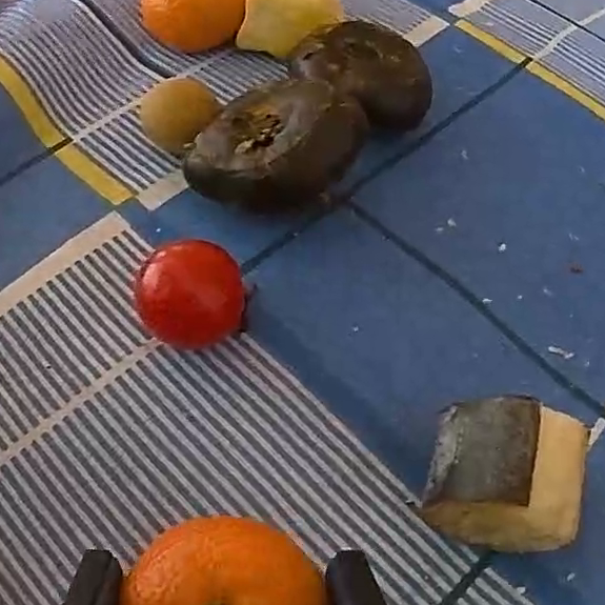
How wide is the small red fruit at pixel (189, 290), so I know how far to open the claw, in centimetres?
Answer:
The estimated width of the small red fruit at pixel (189, 290) is 2.6 centimetres.
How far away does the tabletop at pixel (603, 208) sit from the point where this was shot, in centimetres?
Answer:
From the viewpoint of this photo, the tabletop at pixel (603, 208) is 17.2 centimetres away.
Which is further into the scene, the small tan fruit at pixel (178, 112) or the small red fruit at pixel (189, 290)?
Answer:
From the camera's viewpoint, the farther of the small tan fruit at pixel (178, 112) and the small red fruit at pixel (189, 290) is the small tan fruit.
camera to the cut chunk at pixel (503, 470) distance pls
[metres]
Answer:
Relative to the camera, the cut chunk at pixel (503, 470) sits at a depth of 0.111 metres.
